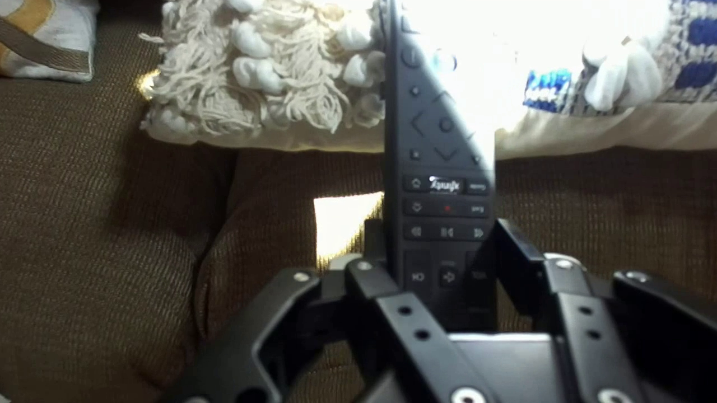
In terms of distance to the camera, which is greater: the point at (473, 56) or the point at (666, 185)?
the point at (666, 185)
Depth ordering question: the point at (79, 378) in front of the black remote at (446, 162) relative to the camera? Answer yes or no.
no
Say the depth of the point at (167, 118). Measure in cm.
~18.5 cm
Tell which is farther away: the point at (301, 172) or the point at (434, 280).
the point at (301, 172)
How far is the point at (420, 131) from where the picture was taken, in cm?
~15.9 cm
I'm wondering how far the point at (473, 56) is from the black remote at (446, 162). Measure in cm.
~4.6 cm
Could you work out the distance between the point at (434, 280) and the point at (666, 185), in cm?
~24.0 cm
